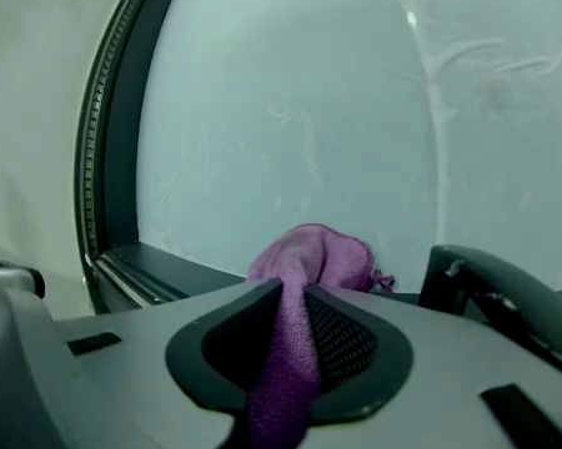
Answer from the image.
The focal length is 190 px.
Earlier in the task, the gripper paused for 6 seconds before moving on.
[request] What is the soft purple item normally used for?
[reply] It is normally used for wiping or drying surfaces.
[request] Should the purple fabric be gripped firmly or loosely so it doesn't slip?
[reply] Firmly
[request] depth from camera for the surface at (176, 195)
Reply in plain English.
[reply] Close to 228 millimeters.
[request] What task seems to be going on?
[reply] The gripper seems to be wiping a large pale panel.
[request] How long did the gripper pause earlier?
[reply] 6 seconds
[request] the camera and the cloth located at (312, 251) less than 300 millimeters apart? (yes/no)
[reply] yes
